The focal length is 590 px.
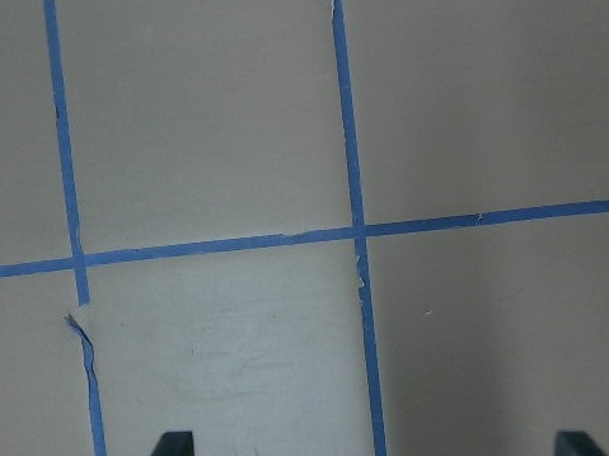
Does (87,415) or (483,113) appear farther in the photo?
(87,415)

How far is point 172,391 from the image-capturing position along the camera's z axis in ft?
1.675

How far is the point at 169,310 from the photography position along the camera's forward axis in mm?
508

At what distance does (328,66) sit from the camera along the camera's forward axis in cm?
49.1

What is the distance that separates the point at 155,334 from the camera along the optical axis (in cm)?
51.0

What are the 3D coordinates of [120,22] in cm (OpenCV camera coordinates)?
(-15.5, -17.3, 50.1)

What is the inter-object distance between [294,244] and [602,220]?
0.845 ft

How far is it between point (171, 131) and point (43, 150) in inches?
4.36

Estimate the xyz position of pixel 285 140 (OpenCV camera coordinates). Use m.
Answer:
(-0.016, -0.074, 0.496)

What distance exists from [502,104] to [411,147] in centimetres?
8.3

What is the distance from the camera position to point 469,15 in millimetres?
482

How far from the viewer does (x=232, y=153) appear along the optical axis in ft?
1.637

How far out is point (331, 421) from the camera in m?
0.502

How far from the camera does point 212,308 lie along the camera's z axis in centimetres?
50.5

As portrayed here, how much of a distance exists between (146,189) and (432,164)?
0.796 ft

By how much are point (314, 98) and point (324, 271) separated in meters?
0.146

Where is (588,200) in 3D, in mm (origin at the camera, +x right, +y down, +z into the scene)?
(236, -23, 481)

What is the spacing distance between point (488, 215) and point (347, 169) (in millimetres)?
124

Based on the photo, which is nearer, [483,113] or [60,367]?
[483,113]

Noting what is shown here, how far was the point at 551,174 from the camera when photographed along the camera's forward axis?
482 mm
